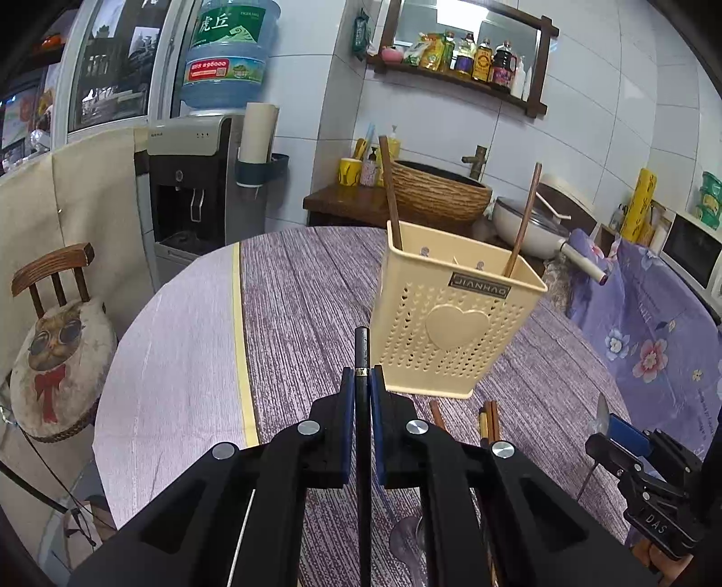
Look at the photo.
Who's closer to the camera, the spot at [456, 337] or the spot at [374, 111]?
the spot at [456, 337]

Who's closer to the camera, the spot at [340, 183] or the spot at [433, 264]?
the spot at [433, 264]

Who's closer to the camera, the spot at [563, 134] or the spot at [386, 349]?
the spot at [386, 349]

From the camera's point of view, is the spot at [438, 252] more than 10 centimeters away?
yes

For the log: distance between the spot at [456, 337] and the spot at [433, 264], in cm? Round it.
8 centimeters

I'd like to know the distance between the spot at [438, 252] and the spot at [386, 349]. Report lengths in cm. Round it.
10 centimeters

